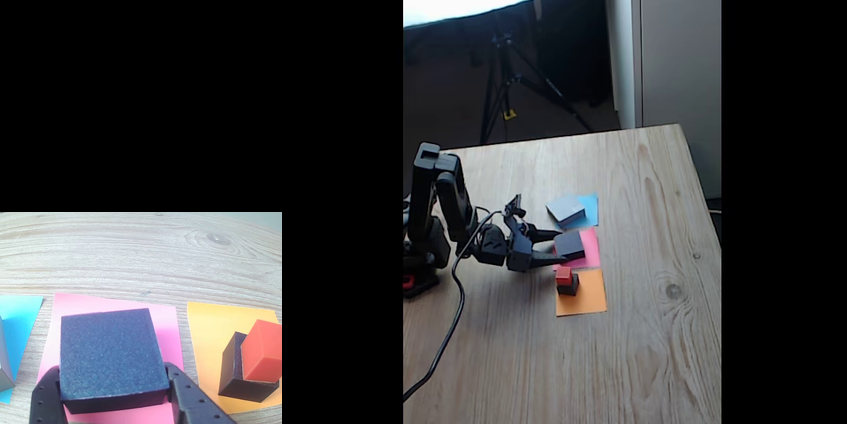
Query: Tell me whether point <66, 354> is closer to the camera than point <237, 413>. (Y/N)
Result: Y
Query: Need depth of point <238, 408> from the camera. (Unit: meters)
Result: Point <238, 408> sits 0.142 m from the camera.
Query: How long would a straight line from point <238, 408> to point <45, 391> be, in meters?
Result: Between point <238, 408> and point <45, 391>, the distance is 0.161 m.
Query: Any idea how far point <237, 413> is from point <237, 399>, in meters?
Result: As the crow flies, point <237, 413> to point <237, 399> is 0.012 m.
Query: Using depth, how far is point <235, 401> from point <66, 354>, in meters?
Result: Measured point to point, point <235, 401> and point <66, 354> are 0.156 m apart.
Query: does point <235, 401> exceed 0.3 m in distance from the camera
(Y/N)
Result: N
